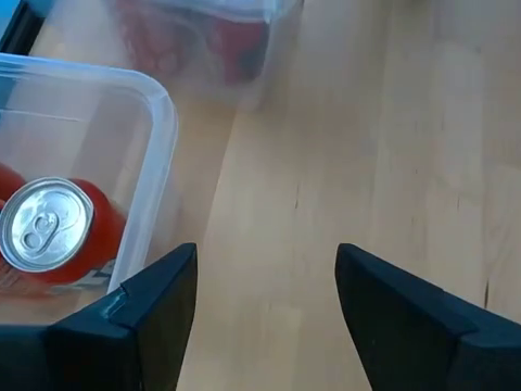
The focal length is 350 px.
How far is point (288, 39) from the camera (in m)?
0.369
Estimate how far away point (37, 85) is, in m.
0.207
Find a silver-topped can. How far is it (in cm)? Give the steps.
Location: (62, 223)
Edges: (45, 282), (74, 180)
Size in the image = √((74 − 45)² + (282 − 180)²) = 106 px
Physical size ≈ 5.7 cm
Distance from the camera = focal length × physical size / size in the image = 350 × 5.7 / 106 = 18.8 cm
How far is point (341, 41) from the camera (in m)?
0.365
